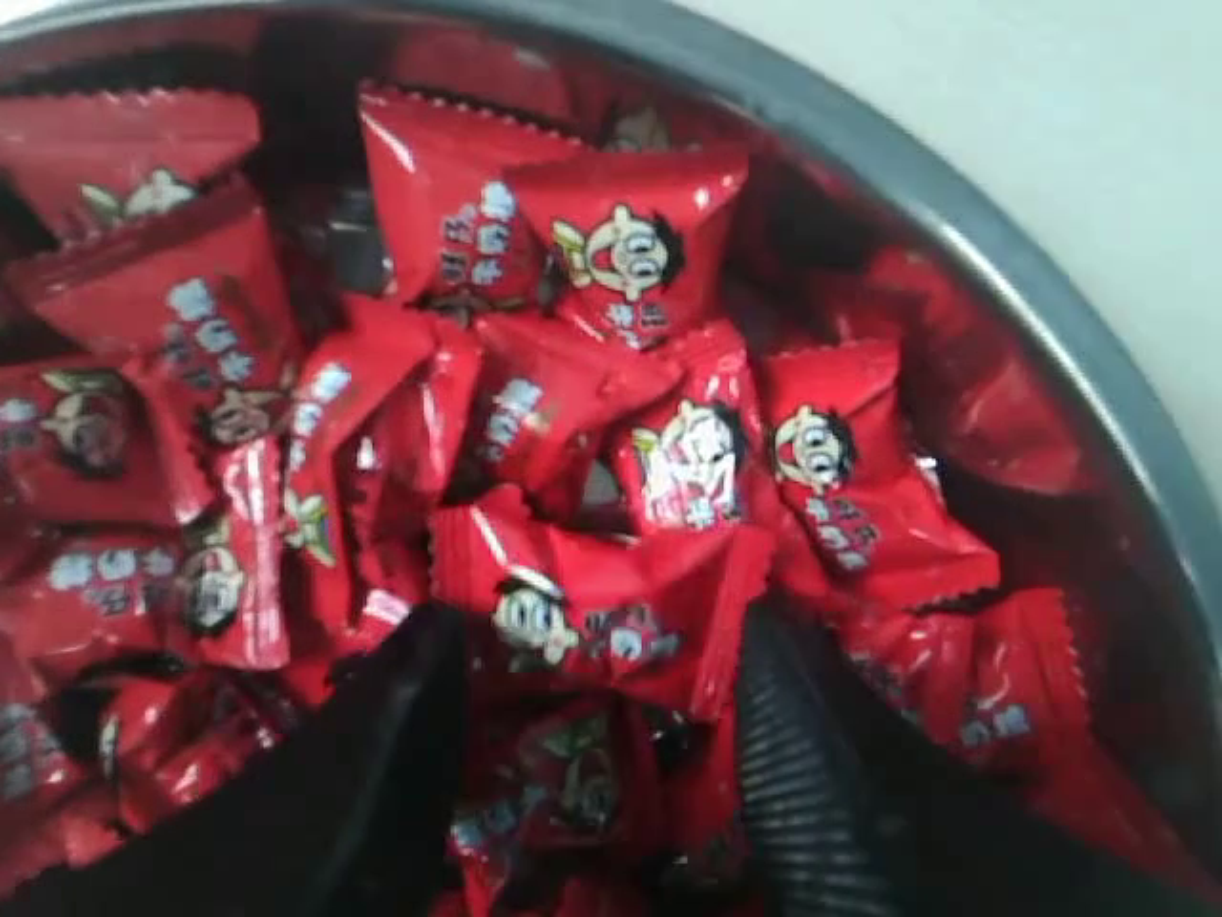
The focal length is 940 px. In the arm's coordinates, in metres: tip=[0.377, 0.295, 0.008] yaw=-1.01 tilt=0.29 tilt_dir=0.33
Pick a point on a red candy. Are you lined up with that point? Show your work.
Red candy: at (638, 224)
Going straight down, the gripper lands at: (603, 667)
Offset right in the image ≈ 0.003 m
Offset up in the image ≈ 0.056 m
Image right, in the arm's axes = (cos(yaw), sin(yaw)) = (cos(-1.01), sin(-1.01)) = (0.532, -0.847)
Image up, in the arm's axes = (-sin(yaw), cos(yaw)) = (0.847, 0.532)
Move = offset right × image right + offset up × image up = 0.003 × (0.532, -0.847) + 0.056 × (0.847, 0.532) = (0.049, 0.027) m
Target = tip + move = (0.377, 0.295) + (0.049, 0.027) = (0.426, 0.322) m
Length of the move = √(0.049² + 0.027²) = 0.056 m
Lined up (within 0.02 m)? 0.056 ≥ 0.02, so no
